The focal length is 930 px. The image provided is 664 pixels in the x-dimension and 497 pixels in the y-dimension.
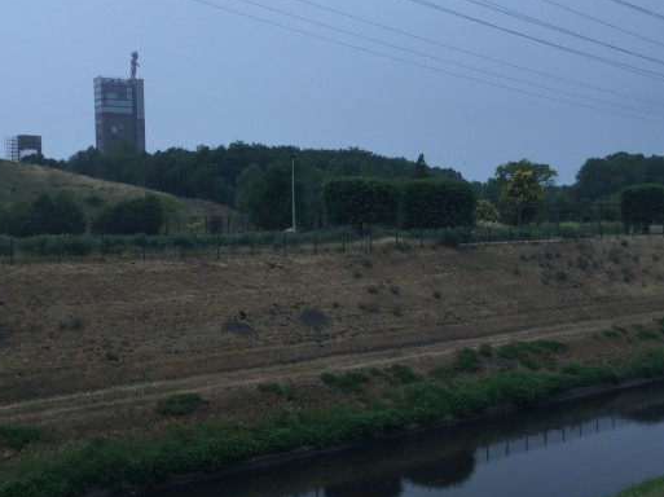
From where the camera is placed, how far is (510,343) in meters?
37.9

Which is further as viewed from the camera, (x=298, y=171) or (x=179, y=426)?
(x=298, y=171)

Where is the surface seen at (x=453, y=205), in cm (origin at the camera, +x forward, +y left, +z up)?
(5468, -710, 251)

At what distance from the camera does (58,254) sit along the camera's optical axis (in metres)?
36.6

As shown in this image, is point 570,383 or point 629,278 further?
point 629,278

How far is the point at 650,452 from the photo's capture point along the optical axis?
2671 centimetres

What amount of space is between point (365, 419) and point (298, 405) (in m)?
2.15

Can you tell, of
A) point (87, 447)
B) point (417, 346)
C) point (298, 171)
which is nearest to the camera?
point (87, 447)

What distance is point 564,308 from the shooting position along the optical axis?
46.0 metres

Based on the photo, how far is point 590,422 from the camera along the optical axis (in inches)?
1228

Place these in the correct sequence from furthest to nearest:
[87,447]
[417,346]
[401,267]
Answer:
1. [401,267]
2. [417,346]
3. [87,447]

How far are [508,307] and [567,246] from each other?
13.0 meters

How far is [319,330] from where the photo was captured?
36156 mm

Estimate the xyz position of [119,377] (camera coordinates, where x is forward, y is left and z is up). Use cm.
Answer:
(2889, 667, -404)

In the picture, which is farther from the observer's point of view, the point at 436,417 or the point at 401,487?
the point at 436,417

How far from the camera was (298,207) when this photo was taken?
6253cm

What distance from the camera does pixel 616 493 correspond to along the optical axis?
2061 cm

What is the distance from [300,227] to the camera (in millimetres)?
64149

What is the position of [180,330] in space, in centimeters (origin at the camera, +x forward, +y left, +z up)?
(3290, 540, -293)

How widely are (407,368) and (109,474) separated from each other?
13335mm

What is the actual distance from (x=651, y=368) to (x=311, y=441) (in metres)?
18.1

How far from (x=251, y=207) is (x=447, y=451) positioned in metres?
33.3

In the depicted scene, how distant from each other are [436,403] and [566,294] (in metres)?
19.1
